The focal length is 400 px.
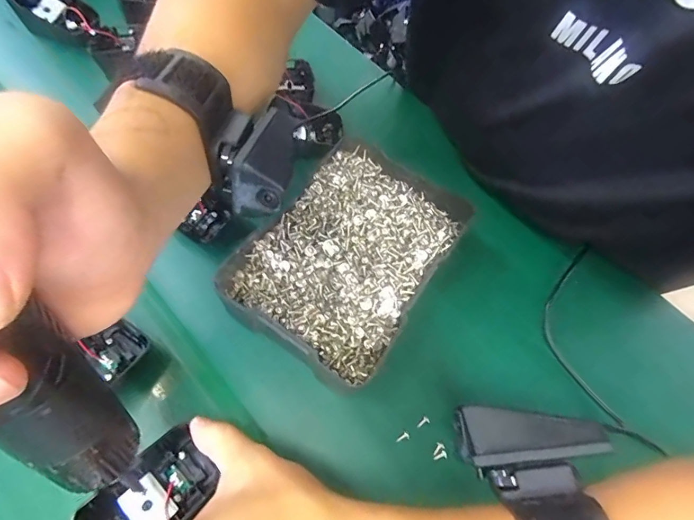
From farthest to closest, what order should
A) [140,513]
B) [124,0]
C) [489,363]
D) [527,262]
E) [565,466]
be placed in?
[124,0] → [527,262] → [489,363] → [140,513] → [565,466]

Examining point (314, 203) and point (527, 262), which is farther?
point (527, 262)

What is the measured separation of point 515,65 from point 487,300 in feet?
0.556

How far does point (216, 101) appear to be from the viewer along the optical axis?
7.82 inches

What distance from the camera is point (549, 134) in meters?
0.252

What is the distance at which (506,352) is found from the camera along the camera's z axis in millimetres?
302

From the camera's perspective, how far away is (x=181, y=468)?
0.786ft

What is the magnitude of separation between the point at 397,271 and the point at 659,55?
0.168 meters

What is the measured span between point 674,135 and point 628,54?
0.151 ft

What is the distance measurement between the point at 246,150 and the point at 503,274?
22.8 centimetres

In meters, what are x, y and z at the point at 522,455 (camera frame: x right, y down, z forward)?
(0.083, 0.093, 0.190)

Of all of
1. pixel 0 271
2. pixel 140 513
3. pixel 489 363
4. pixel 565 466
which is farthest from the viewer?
pixel 489 363

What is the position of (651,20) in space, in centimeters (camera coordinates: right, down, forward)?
(13.4, -10.5, 17.7)

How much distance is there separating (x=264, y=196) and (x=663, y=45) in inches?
7.65

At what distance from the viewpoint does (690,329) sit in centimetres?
31.8

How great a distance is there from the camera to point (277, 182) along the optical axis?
0.197 m

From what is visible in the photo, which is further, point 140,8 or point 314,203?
point 140,8

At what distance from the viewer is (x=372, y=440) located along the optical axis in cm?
26.8

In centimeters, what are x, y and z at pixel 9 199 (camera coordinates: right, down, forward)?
(-7.2, -1.3, 8.6)

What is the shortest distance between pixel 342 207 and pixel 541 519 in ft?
0.672

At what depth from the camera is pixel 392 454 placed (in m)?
0.259

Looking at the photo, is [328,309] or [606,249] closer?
[328,309]

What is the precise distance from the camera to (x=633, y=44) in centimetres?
18.7
